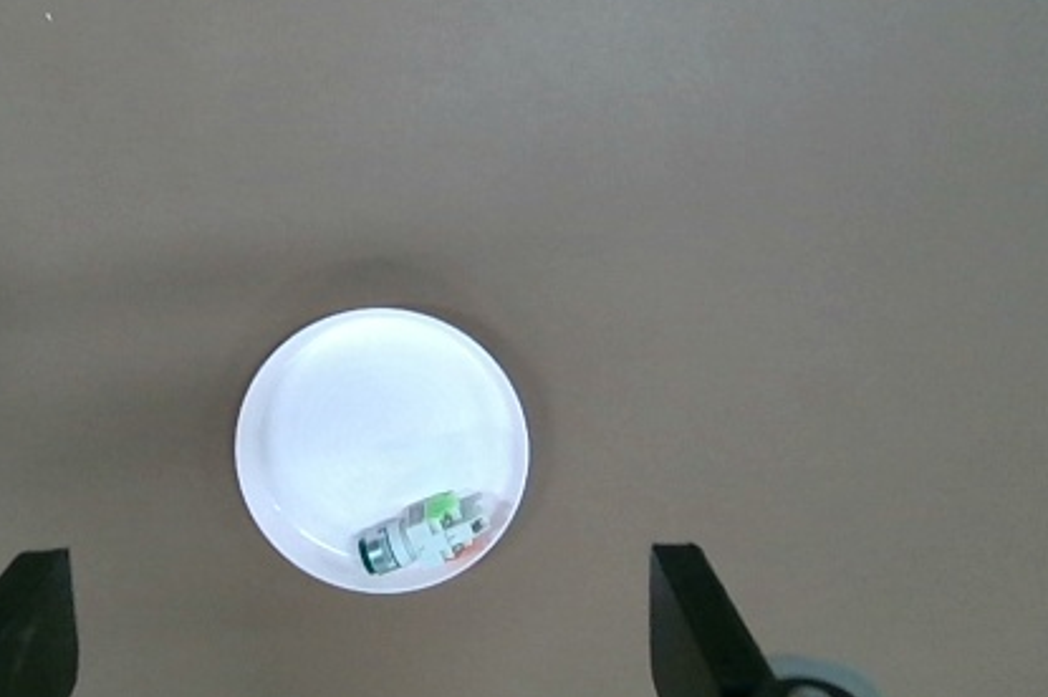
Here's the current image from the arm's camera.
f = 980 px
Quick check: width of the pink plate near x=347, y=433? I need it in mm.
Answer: Looks like 183 millimeters.
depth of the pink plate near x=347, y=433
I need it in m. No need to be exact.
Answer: Approximately 0.62 meters.
